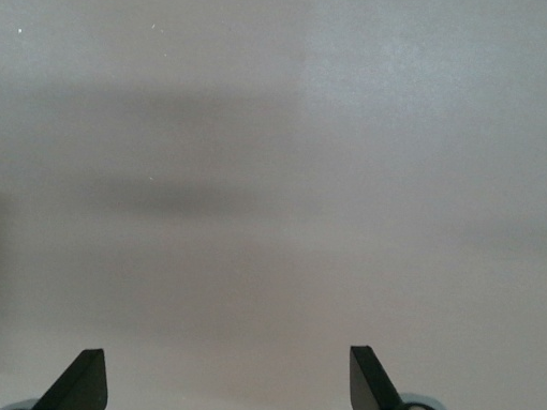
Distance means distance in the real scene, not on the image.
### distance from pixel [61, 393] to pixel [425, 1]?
The 3D distance between pixel [61, 393] and pixel [425, 1] comes to 0.418 meters.

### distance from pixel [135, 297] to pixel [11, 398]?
The 3D distance between pixel [135, 297] and pixel [11, 398] comes to 0.243 meters.

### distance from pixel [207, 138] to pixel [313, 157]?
The 3D distance between pixel [207, 138] and pixel [313, 157] comes to 0.112 meters.

